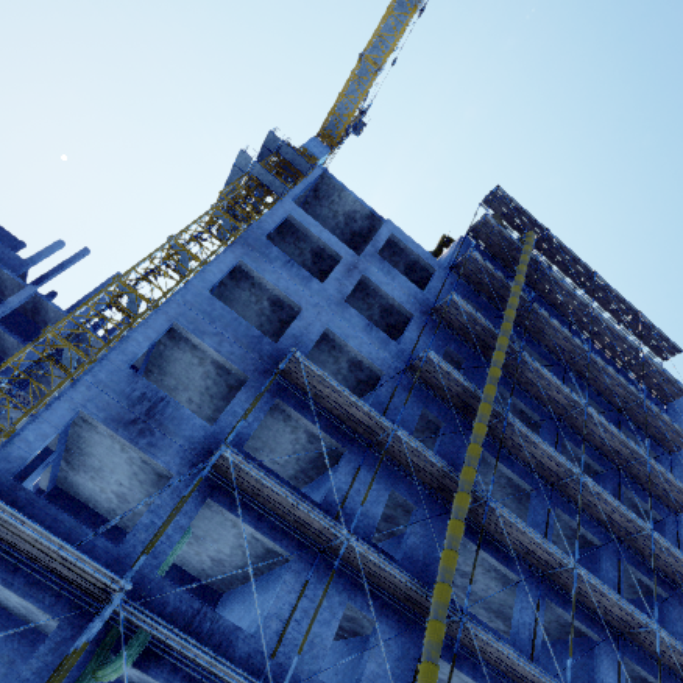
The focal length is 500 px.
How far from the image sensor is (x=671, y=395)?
29.1m

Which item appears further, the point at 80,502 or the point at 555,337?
the point at 555,337

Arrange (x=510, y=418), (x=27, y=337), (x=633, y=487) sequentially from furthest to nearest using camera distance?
(x=27, y=337)
(x=633, y=487)
(x=510, y=418)

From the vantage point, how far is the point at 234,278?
19968mm

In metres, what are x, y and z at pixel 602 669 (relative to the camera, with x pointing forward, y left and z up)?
(16.82, -9.26, -11.63)

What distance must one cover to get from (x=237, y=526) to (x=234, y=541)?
1214 millimetres

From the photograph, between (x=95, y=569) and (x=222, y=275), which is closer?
(x=95, y=569)

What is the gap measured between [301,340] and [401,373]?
437 cm

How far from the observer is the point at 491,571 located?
18.4m

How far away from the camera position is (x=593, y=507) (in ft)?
66.1

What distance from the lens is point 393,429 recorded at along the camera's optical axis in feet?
50.9

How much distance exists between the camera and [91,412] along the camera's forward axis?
512 inches

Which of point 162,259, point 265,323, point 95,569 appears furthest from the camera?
point 162,259

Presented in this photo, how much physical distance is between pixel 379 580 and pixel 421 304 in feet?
41.3

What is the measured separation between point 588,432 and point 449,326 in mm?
8335

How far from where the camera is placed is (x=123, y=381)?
1389cm

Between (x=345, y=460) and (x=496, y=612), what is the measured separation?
34.8 ft

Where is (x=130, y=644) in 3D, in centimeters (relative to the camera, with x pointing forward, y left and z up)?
(1036, 449, -648)

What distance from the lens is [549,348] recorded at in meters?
25.8

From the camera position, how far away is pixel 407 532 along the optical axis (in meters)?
16.0

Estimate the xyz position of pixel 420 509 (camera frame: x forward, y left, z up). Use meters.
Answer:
(16.60, -2.69, -5.72)

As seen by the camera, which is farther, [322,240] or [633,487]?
[633,487]

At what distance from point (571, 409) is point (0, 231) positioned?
53079 millimetres
